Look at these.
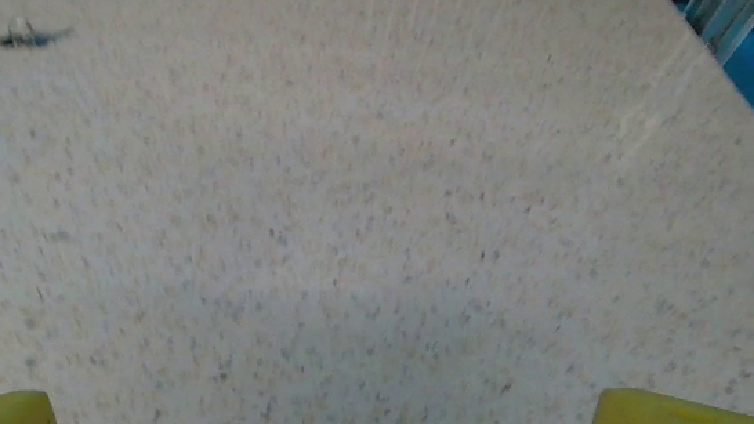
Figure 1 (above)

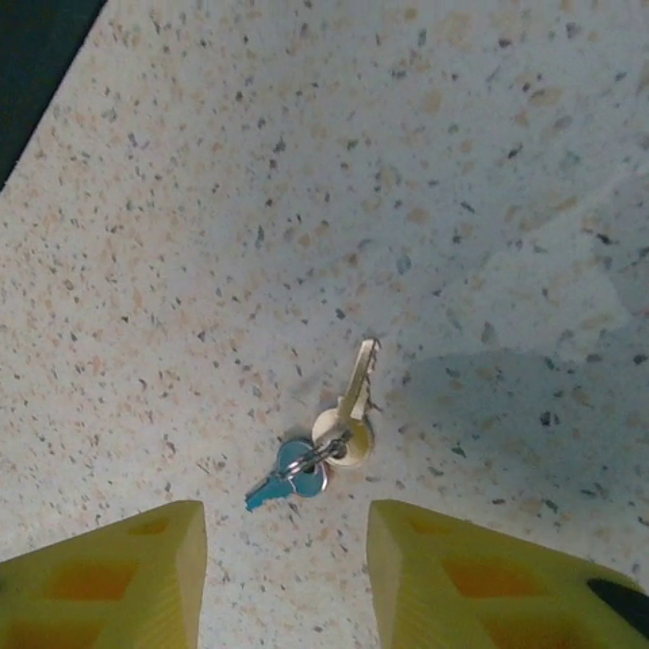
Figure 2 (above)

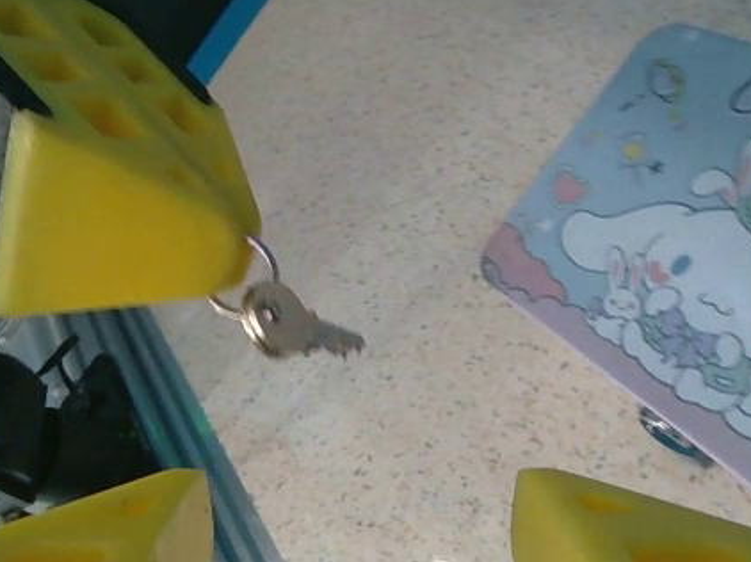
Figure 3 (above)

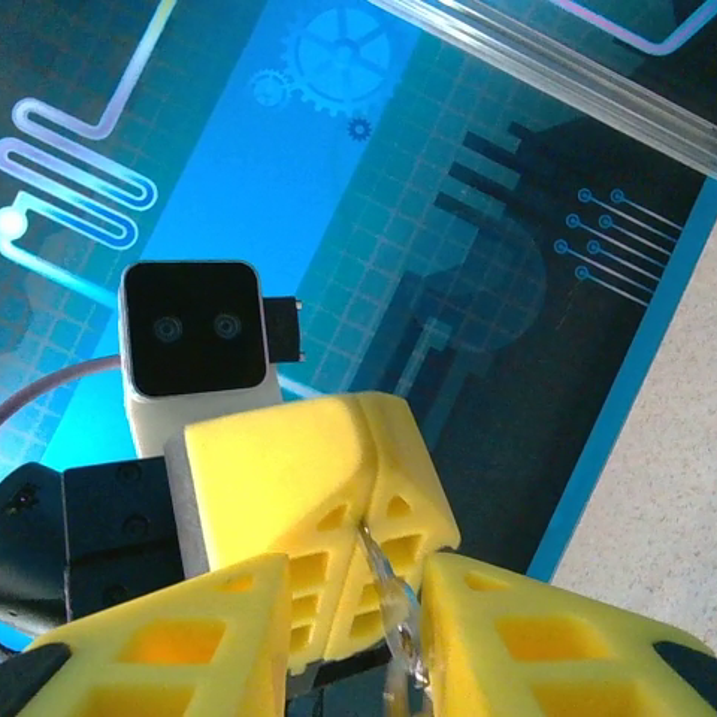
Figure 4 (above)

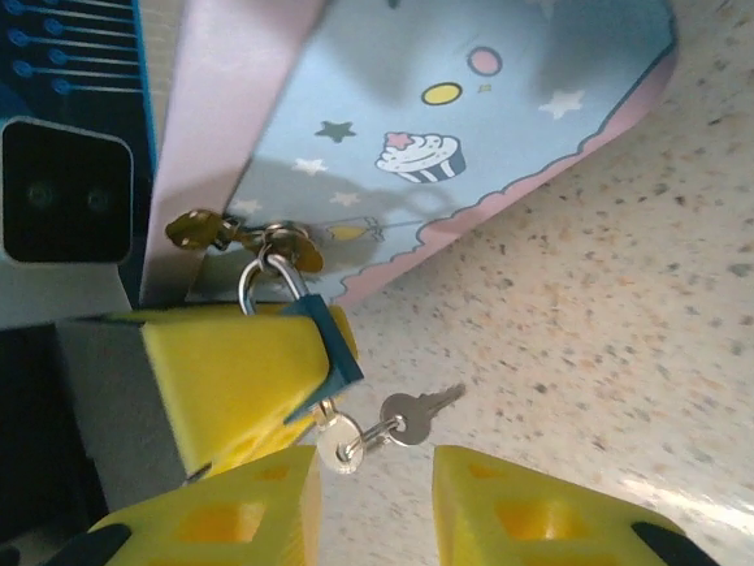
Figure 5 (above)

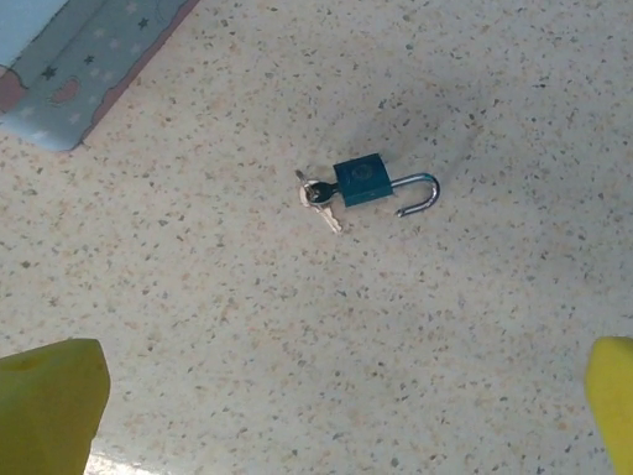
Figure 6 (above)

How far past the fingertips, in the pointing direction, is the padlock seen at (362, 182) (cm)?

14.4

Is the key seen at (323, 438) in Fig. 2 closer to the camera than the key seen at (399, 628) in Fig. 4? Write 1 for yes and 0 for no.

0

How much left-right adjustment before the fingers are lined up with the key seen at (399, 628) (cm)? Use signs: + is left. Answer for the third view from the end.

-0.7

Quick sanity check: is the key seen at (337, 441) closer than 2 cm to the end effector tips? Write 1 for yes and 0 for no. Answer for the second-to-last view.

0

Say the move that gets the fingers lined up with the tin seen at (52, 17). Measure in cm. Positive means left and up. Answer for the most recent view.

[11.3, 4.7]

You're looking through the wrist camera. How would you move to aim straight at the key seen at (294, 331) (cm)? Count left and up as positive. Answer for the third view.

[1.1, 0.4]

